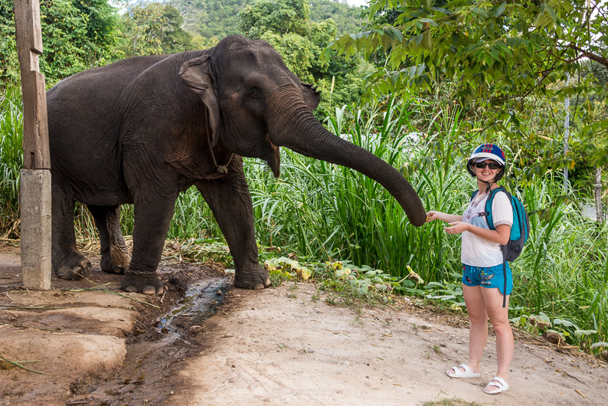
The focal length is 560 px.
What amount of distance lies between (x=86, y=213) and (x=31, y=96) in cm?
328

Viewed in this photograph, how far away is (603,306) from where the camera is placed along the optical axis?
14.4 ft

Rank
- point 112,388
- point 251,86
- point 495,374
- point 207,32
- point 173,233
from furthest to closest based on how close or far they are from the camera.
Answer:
point 207,32
point 173,233
point 251,86
point 495,374
point 112,388

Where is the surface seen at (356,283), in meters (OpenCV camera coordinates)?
(0.43, 0.66, 4.63)

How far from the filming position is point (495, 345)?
3.78 metres

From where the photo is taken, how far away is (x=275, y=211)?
20.7 feet

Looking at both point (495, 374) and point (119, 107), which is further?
point (119, 107)

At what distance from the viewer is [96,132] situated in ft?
14.3

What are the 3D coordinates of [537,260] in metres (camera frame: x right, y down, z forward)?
(1.95, 0.47, 4.74)

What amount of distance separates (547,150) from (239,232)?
7.87 feet

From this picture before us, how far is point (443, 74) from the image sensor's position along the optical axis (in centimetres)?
354

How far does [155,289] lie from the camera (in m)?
4.22

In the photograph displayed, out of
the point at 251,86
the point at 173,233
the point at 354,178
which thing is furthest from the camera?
the point at 173,233

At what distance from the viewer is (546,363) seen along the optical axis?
11.9 feet

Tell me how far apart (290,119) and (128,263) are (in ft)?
7.91

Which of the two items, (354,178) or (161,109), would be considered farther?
(354,178)

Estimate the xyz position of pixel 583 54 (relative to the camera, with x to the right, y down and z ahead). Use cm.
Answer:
(165, -88, 335)

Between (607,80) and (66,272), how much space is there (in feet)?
14.3

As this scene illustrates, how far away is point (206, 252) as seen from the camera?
590cm

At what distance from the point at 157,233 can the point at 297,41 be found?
22290 mm

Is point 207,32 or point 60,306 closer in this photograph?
point 60,306

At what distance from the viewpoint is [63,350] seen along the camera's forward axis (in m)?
2.79

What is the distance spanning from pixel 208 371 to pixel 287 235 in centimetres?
352
